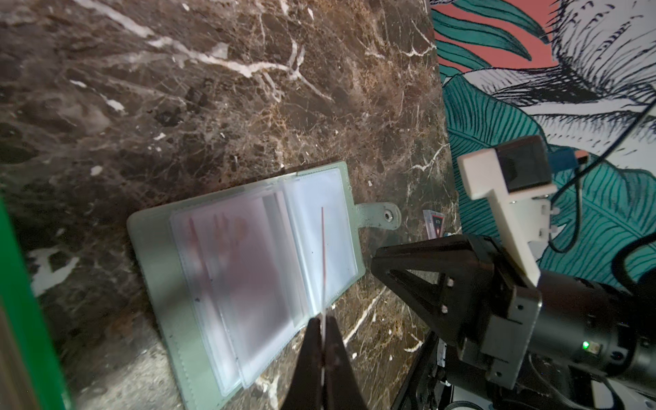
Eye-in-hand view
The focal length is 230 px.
**How much is the distance from pixel column 376, row 391 to pixel column 90, row 326 (inches)? Round it.**
10

**How much is the distance from pixel column 168, row 364 to pixel column 80, row 81 (inches)? Round it.**
5

**How much is the distance from pixel column 210, row 72 to pixel column 270, row 219 (inches)? Round it.**
4

**From where this photo was taken, how far away is pixel column 168, row 364 (inches)? Round it.**
4

